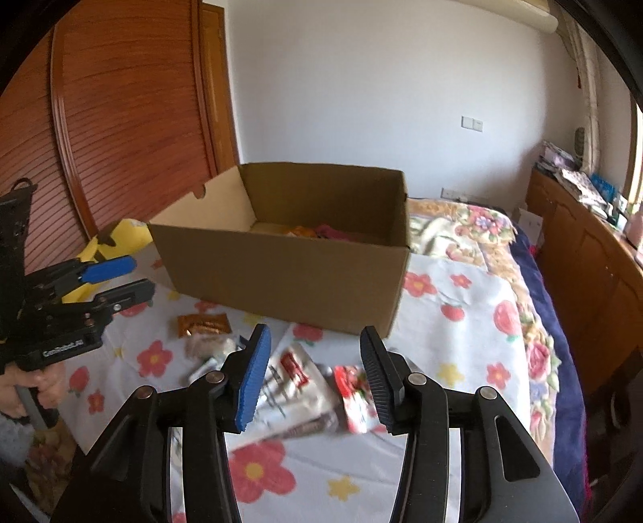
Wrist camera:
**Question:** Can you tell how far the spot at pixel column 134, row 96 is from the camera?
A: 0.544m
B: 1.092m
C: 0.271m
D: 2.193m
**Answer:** A: 0.544m

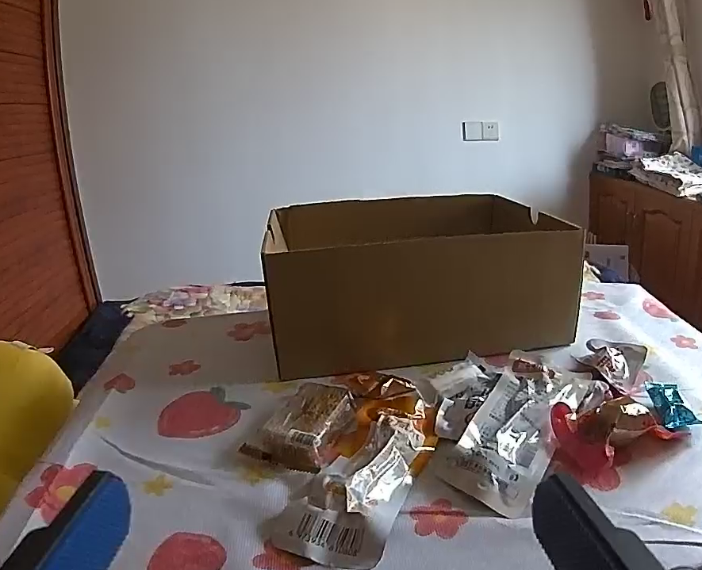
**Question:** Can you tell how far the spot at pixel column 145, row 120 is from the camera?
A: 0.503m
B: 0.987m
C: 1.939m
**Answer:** C: 1.939m

